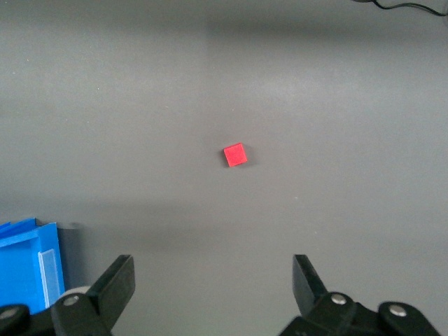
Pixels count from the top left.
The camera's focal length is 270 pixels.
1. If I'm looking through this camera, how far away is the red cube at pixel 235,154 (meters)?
0.533m
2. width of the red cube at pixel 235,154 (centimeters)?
3.8cm
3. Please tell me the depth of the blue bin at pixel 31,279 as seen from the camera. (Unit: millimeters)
596mm
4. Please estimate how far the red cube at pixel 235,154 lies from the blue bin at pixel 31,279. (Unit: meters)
0.531m
